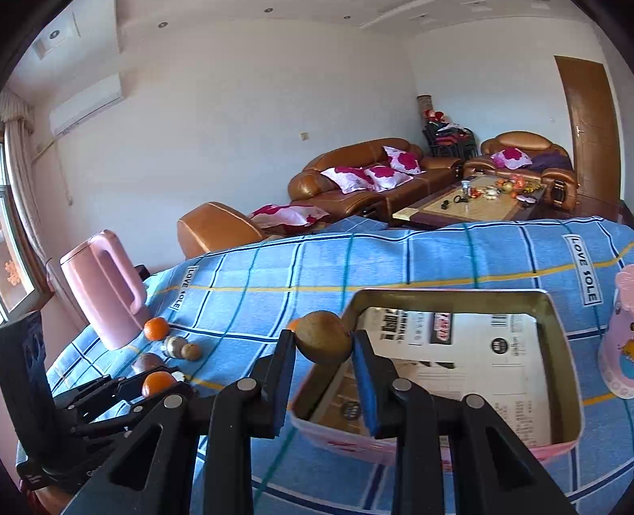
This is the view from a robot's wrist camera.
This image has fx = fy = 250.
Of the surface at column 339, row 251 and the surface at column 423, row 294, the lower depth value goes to the surface at column 423, row 294.
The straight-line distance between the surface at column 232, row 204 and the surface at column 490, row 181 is 2.363 m.
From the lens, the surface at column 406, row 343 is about 0.220 m away.
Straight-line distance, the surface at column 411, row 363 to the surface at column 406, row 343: 0.026 m.
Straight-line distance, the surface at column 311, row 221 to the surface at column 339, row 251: 1.194 m.
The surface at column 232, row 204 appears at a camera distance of 2.312 m.
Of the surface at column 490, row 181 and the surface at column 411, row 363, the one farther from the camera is the surface at column 490, row 181.
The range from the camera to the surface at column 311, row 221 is 1.502 m.
